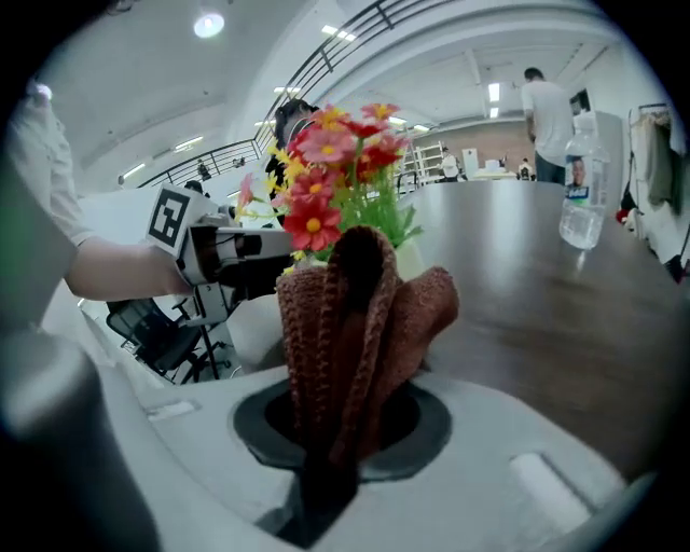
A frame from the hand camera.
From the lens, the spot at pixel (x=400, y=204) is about 64.5 centimeters away.
